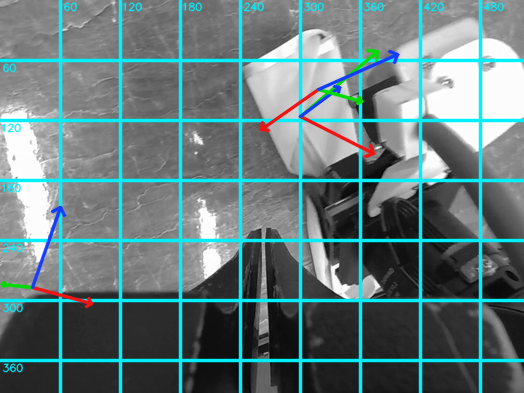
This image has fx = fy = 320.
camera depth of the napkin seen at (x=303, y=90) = 25.5cm
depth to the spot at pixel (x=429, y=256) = 15.5cm
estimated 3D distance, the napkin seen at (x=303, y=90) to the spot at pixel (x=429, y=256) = 16.0cm
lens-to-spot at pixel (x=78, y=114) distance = 19.8cm
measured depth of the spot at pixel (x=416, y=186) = 15.9cm
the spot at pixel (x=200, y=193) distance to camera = 24.6cm
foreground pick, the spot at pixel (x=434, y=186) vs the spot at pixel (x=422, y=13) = the spot at pixel (x=434, y=186)
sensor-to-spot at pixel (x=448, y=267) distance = 14.8cm
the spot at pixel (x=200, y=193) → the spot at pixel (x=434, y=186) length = 16.0cm
